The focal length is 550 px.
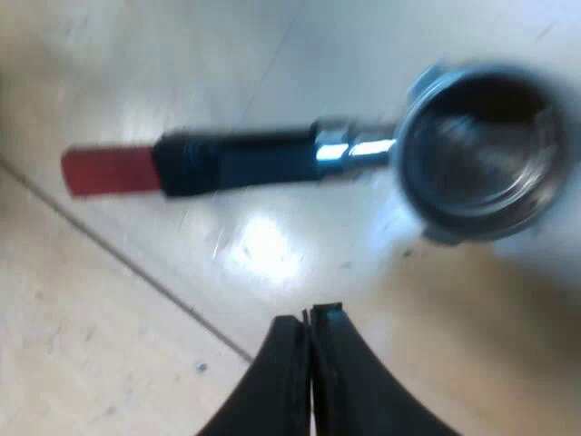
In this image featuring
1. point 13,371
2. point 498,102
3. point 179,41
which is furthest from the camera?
point 13,371

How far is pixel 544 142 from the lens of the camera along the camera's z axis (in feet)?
0.679

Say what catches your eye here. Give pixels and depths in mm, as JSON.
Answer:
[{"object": "handle", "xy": [236, 163], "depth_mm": 234}, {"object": "table", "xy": [109, 345], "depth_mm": 278}, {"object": "basket", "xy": [481, 150], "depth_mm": 214}, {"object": "holder", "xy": [363, 150], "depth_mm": 230}]

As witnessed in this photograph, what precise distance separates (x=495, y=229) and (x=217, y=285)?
12.7 centimetres

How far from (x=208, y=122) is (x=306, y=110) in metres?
0.047

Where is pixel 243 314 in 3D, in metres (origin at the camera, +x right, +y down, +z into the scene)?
(-0.026, 0.041, 0.261)

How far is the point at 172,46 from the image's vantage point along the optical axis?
261 millimetres

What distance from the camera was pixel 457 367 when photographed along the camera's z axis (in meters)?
0.237

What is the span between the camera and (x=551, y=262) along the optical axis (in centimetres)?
22.6

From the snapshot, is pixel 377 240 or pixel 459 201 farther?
pixel 377 240

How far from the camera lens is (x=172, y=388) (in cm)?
27.0

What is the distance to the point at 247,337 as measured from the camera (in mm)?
261

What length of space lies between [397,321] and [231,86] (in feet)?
0.425

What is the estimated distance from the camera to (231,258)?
260mm

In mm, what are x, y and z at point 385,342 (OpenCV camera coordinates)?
(38, 51, 244)

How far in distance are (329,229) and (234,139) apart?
58 mm

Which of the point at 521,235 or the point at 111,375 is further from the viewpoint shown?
the point at 111,375

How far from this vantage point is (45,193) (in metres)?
0.283
